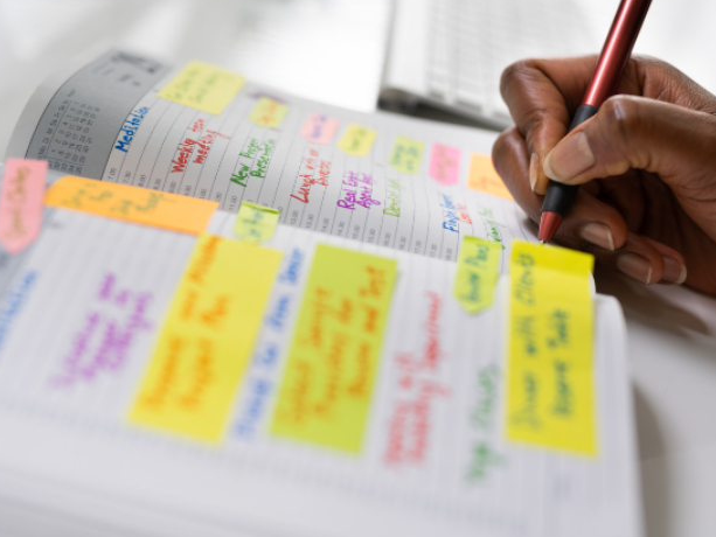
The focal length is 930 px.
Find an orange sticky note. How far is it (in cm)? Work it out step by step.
Location: (132, 203)
Opposite edges: (49, 189), (211, 216)
Size in pixels = √((211 − 49)² + (216 − 189)²) = 164 px
Real size ≈ 5.2 cm
Distance = focal length × real size ÷ size in pixels = 930 × 5.2 ÷ 164 = 29.5 cm
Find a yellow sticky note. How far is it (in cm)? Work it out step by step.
Location: (551, 350)
Opposite edges: (544, 245), (554, 448)
Size in pixels = √((554 − 544)² + (448 − 245)²) = 203 px
Real size ≈ 5.9 cm
Distance = focal length × real size ÷ size in pixels = 930 × 5.9 ÷ 203 = 27.0 cm
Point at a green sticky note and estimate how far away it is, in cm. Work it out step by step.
Location: (336, 350)
Opposite edges: (315, 441), (358, 252)
Size in pixels = √((358 − 315)² + (441 − 252)²) = 194 px
Real size ≈ 5.5 cm
Distance = focal length × real size ÷ size in pixels = 930 × 5.5 ÷ 194 = 26.4 cm
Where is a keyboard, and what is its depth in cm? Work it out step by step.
Location: (467, 33)
Opposite edges: (390, 47), (582, 12)
Size in pixels = √((582 − 390)² + (47 − 12)²) = 195 px
Real size ≈ 10.8 cm
Distance = focal length × real size ÷ size in pixels = 930 × 10.8 ÷ 195 = 51.5 cm
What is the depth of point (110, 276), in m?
0.269
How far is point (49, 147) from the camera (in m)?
0.332
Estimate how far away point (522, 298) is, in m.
0.284
